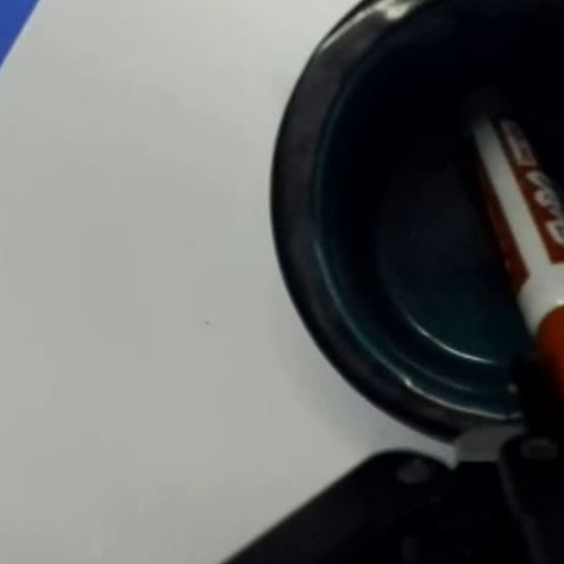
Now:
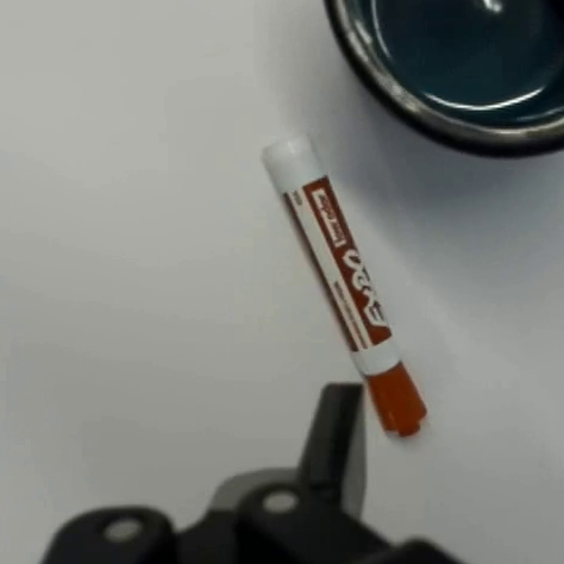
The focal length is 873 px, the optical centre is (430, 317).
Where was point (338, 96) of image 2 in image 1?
hidden
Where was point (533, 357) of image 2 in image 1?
out of view
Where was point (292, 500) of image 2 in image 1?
on the gripper
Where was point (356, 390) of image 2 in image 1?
on the gripper
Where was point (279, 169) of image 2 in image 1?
hidden
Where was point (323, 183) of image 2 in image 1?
hidden
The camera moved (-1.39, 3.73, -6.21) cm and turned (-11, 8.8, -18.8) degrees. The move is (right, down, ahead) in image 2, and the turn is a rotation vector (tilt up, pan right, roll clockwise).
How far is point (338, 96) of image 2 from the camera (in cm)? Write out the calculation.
Match in image 1: hidden, so can't triangulate
Depth by eye ≈ 32.0 cm
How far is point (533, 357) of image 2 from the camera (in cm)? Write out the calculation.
Match in image 1: out of view, so can't triangulate
Depth by eye ≈ 34.5 cm
